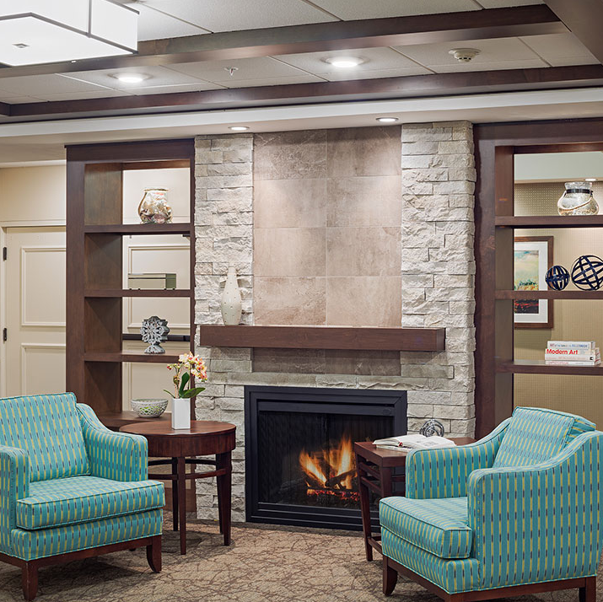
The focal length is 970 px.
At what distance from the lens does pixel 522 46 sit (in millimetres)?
4429

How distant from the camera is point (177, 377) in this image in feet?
17.8

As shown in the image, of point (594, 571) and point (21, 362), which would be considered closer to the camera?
point (594, 571)

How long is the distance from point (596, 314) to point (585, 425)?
4759 millimetres

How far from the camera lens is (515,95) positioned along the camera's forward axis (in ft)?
17.0

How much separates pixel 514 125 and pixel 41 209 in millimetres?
4839

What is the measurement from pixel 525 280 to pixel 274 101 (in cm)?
427

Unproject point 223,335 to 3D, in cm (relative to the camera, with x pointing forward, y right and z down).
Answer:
(598, -48, 22)

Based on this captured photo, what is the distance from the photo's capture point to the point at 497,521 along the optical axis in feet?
12.9

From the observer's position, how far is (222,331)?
599cm

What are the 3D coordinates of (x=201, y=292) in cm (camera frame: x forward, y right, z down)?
(620, -64, -6)

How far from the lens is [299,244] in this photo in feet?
19.6

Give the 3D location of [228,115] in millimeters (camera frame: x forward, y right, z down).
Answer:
(5711, -433, -1093)

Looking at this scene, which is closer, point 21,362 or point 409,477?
point 409,477

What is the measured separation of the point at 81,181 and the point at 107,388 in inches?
57.2

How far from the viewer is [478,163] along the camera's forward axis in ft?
18.8

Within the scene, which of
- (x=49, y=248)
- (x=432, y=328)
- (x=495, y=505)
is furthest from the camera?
(x=49, y=248)

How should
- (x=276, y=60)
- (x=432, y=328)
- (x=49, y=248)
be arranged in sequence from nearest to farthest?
(x=276, y=60) → (x=432, y=328) → (x=49, y=248)

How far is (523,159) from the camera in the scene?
8.33 metres

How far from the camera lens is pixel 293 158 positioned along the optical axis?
5974 millimetres

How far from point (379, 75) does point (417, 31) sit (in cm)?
114

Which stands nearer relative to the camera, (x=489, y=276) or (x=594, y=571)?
(x=594, y=571)

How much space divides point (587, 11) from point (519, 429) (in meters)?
1.94
